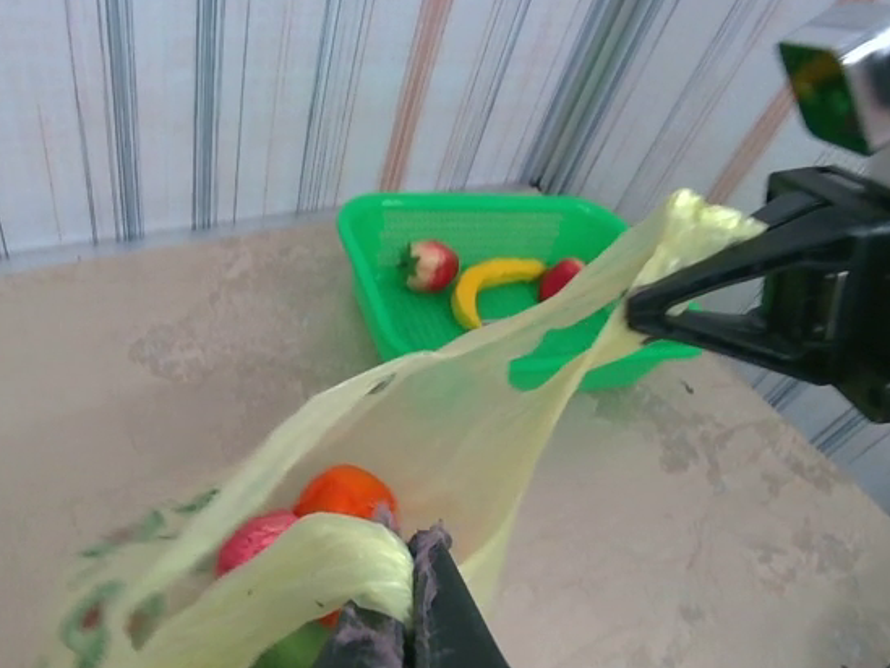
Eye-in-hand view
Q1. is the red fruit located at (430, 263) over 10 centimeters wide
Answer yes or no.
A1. no

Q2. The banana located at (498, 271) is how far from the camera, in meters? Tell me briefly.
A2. The depth of the banana located at (498, 271) is 0.757 meters.

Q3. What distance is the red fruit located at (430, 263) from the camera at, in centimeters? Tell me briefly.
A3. The red fruit located at (430, 263) is at a depth of 70.1 centimeters.

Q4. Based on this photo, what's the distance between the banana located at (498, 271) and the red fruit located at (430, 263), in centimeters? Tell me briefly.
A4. Straight-line distance, the banana located at (498, 271) to the red fruit located at (430, 263): 10.1 centimeters.

